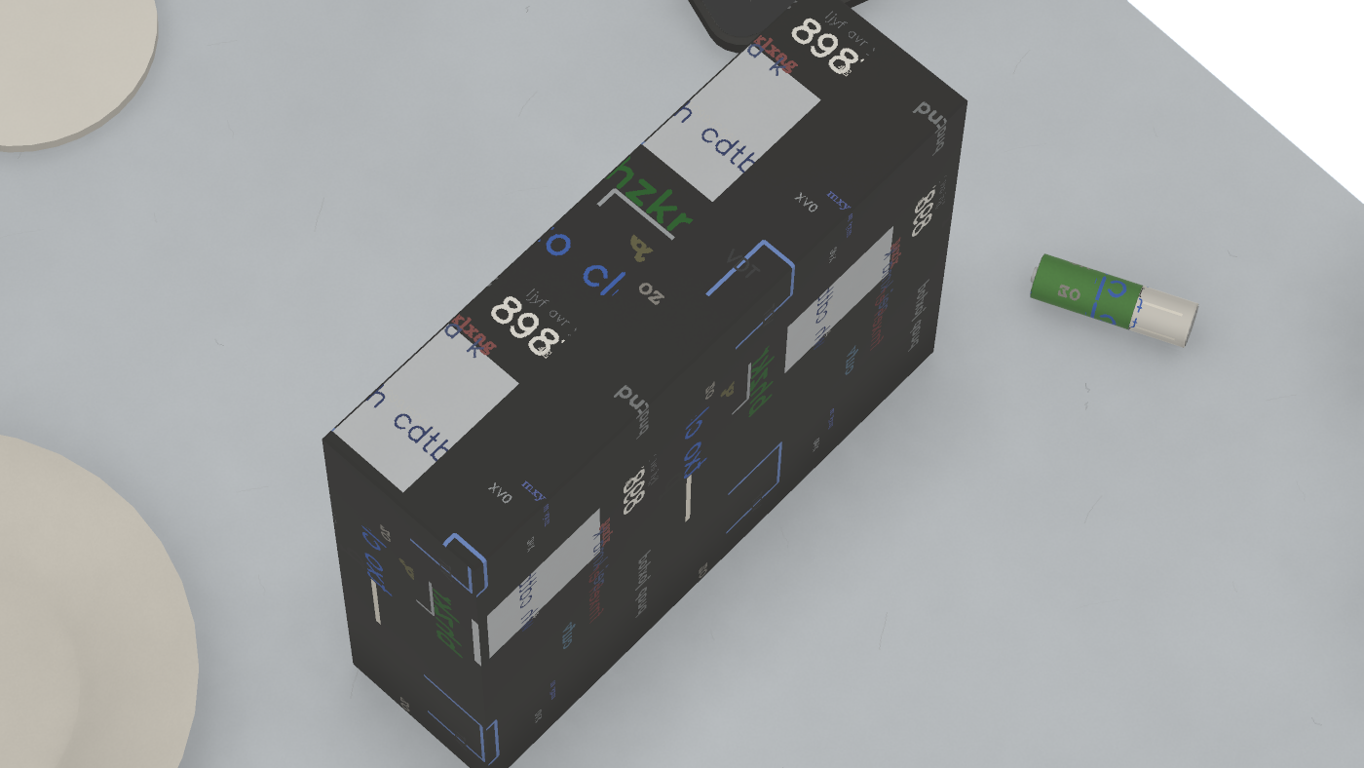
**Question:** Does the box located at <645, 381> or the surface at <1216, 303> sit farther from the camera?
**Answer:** the surface at <1216, 303>

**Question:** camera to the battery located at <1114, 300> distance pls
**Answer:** approx. 1.36 meters

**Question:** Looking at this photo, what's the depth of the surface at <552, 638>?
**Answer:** approx. 1.25 meters

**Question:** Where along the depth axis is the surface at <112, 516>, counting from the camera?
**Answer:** approx. 1.32 meters

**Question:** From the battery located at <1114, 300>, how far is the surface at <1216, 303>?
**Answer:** approx. 0.04 meters

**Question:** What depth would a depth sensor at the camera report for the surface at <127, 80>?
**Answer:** approx. 1.40 meters

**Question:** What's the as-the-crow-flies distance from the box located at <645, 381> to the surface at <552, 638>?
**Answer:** approx. 0.10 meters

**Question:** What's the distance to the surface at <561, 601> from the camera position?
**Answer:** approx. 1.24 meters

